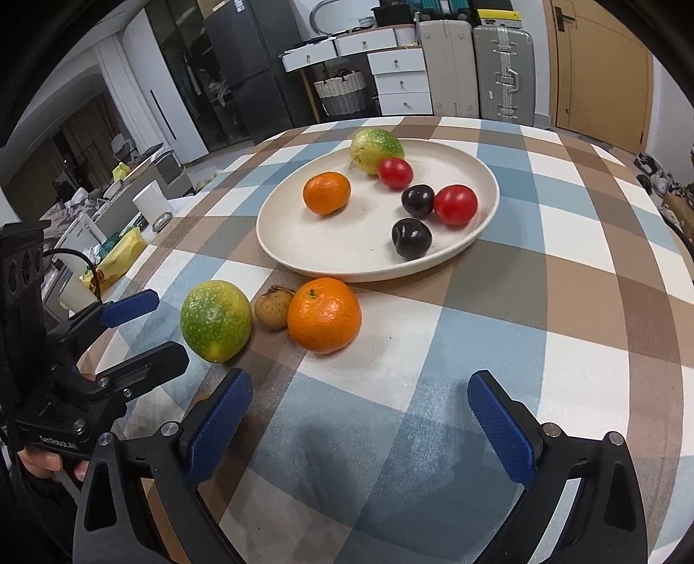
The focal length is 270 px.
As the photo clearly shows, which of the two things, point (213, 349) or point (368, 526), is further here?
point (213, 349)

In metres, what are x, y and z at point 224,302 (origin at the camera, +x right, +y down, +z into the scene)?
(-0.077, 0.001, 0.136)

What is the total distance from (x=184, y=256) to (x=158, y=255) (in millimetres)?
83

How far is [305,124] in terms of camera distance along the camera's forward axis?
177.7 cm

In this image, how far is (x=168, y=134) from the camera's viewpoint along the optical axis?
212.6cm

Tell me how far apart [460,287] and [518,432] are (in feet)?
0.34

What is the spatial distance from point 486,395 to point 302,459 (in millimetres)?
93

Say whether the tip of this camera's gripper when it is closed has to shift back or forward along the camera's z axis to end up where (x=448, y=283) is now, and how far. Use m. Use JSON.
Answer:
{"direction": "forward", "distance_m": 0.029}

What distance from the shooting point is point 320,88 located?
4.544ft

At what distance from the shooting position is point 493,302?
14.4 cm

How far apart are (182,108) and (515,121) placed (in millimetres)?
3041

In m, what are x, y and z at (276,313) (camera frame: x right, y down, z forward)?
(-0.049, 0.007, 0.151)

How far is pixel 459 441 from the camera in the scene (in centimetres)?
10.5

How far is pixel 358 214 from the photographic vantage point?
214mm

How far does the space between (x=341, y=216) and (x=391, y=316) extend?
0.11 metres

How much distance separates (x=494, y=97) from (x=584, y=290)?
1597 millimetres

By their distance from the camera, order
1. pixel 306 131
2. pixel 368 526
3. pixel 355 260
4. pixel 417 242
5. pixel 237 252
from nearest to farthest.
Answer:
pixel 368 526
pixel 417 242
pixel 355 260
pixel 237 252
pixel 306 131

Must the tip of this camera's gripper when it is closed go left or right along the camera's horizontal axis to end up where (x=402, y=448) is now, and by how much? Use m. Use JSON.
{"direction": "right", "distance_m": 0.019}

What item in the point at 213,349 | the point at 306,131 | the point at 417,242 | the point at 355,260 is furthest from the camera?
the point at 306,131

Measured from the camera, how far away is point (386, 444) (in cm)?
11.2

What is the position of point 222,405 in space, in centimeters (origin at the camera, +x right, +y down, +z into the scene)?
(-5.0, 3.8, 8.2)

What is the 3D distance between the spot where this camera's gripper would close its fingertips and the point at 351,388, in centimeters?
1.2

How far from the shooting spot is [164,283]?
24.0 centimetres

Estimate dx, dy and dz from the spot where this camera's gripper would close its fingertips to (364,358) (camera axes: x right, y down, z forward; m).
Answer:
(0.001, -0.005, 0.013)

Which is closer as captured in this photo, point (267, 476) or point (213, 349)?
point (267, 476)

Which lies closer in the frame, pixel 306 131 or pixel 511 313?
pixel 511 313

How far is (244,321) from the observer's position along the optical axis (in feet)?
0.48
